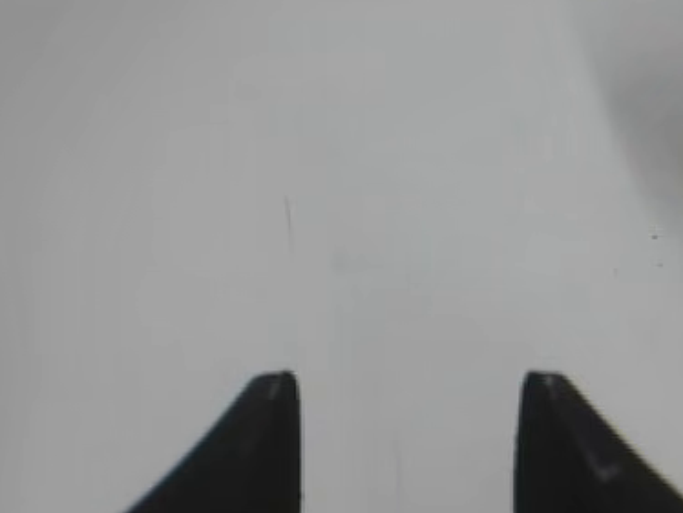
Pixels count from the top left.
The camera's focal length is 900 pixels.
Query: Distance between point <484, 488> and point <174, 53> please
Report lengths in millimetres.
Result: approximately 341 millimetres
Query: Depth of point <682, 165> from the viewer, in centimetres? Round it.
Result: approximately 47 centimetres
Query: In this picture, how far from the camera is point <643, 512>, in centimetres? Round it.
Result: approximately 8 centimetres
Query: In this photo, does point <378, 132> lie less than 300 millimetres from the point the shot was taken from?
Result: no
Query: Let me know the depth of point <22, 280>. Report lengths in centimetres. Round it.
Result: approximately 46 centimetres
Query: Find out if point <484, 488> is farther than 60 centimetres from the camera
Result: no
